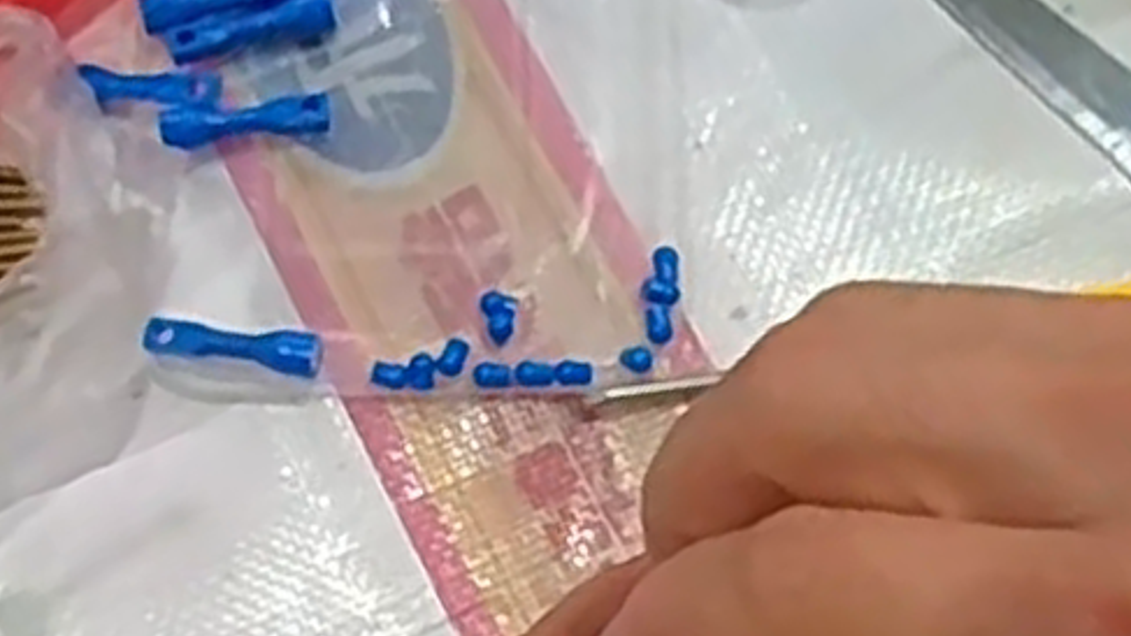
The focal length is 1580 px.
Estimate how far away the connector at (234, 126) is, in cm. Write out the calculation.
Endpoints: (158, 130), (331, 114)
Real size ~ 3.8 cm
Apparent size = sqrt((331 - 158)**2 + (130 - 114)**2) = 174 px
Depth = focal length * real size / apparent size = 1580 * 3.8 / 174 = 34.5 cm
